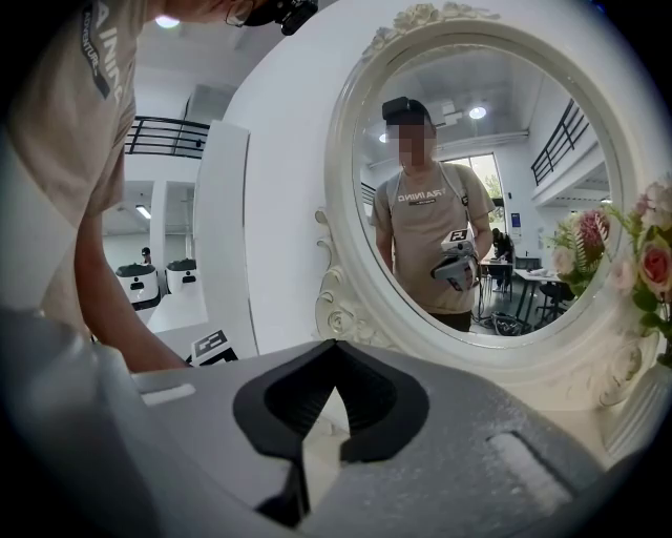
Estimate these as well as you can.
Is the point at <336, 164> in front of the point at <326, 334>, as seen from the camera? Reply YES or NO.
YES
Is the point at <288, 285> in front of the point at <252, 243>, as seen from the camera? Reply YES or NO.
YES
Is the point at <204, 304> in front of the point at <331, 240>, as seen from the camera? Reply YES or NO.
NO
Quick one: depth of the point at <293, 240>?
48.1 cm
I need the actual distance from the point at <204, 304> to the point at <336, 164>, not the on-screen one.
89.3 cm
